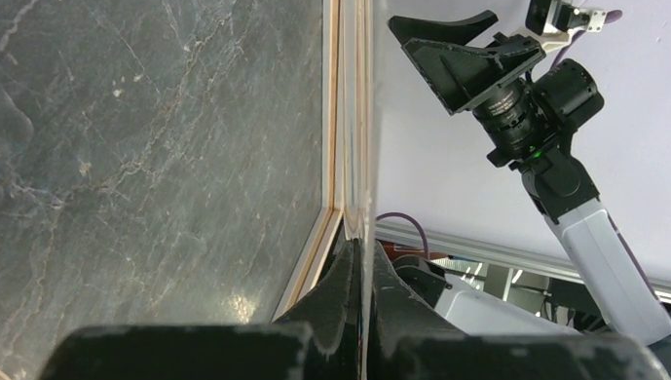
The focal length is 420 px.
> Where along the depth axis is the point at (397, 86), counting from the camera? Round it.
0.67m
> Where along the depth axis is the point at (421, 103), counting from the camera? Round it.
0.68m
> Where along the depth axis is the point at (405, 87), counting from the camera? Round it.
0.67m
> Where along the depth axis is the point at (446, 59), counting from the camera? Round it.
0.38m
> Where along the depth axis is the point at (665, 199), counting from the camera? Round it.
0.66m
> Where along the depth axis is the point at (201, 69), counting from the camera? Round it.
0.18m
